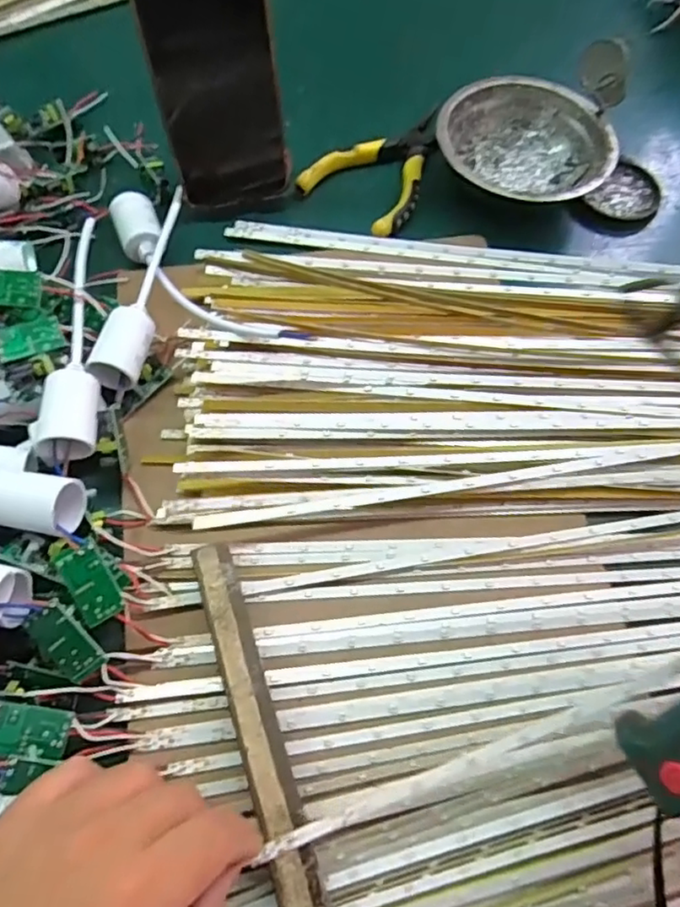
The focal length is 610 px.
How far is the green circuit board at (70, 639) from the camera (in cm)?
28.6
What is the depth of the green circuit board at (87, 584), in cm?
29.2
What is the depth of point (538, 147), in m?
0.448
